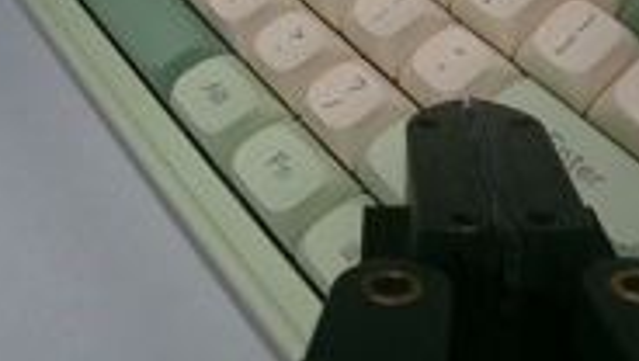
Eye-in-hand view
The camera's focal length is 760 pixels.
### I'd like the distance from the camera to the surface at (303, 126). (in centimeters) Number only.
15.1

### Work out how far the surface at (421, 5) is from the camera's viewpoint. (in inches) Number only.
5.8

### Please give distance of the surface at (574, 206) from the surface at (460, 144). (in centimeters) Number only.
1.9

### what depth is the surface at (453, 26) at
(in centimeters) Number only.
14.6

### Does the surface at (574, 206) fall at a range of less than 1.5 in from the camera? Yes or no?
No

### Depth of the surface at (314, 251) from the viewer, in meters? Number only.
0.134

